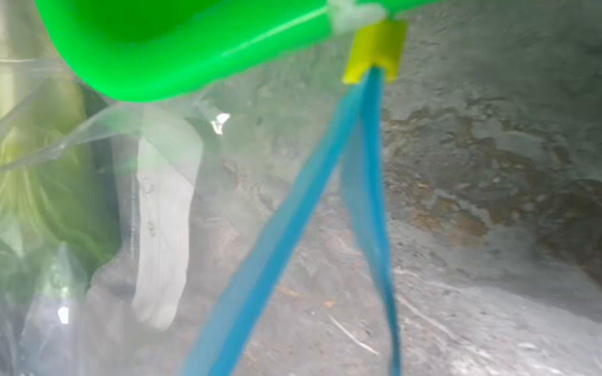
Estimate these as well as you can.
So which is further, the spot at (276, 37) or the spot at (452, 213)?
Between the spot at (276, 37) and the spot at (452, 213), the one lying at greater depth is the spot at (452, 213).
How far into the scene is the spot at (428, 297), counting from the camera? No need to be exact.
The spot at (428, 297) lies at roughly 16 centimeters from the camera.
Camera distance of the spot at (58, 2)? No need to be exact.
The image puts the spot at (58, 2) at a depth of 12 centimeters.
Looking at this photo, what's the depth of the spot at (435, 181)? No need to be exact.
The spot at (435, 181) is at a depth of 16 centimeters.
